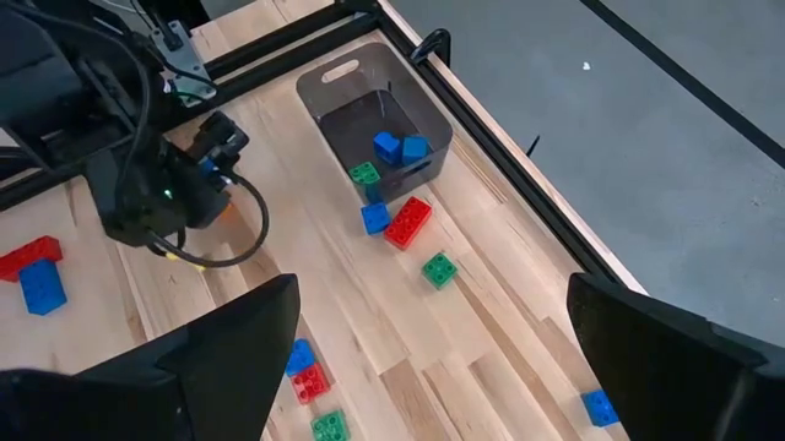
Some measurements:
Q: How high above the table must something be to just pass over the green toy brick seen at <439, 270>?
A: 0.8 inches
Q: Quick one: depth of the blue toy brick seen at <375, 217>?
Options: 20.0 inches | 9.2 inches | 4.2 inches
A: 20.0 inches
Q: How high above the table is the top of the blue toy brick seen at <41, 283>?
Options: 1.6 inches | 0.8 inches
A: 0.8 inches
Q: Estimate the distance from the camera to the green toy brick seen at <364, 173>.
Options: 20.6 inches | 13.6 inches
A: 20.6 inches
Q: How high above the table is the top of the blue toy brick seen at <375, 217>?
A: 0.8 inches
